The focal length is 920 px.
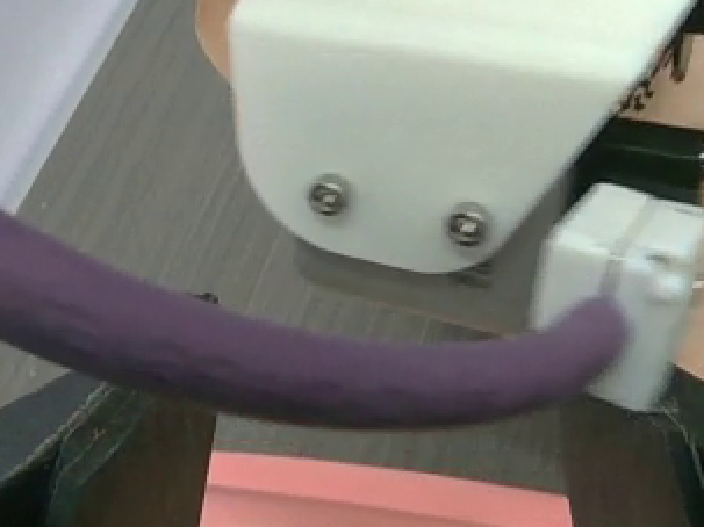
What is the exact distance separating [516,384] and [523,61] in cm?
4.0

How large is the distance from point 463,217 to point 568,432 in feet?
0.145

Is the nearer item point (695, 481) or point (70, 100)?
point (695, 481)

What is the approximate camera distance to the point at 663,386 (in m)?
0.097

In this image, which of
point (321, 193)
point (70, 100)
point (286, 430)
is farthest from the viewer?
point (70, 100)

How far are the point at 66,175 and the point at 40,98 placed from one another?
0.261 ft

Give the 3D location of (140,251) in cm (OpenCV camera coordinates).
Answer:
(-11.6, -0.7, 51.1)

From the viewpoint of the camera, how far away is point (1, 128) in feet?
1.973

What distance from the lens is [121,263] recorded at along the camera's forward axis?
0.513m

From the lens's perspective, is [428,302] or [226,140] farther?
[226,140]

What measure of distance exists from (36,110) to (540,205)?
0.565 metres

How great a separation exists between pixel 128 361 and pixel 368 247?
0.210ft

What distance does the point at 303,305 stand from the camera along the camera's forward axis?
17.56 inches

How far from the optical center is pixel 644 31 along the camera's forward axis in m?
0.099

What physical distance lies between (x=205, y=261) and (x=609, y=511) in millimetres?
391

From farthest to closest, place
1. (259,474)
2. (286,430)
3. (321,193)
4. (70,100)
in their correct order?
(70,100), (286,430), (259,474), (321,193)

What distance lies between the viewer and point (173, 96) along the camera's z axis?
561 mm

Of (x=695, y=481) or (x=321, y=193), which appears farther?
(x=321, y=193)

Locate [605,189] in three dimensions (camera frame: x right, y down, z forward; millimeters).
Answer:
(28, -8, 99)

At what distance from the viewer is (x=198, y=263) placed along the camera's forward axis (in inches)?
19.20

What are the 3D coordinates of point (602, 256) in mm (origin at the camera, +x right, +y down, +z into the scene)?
(25, -1, 88)

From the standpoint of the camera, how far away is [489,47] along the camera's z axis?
0.103 m

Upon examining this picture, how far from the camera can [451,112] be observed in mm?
107
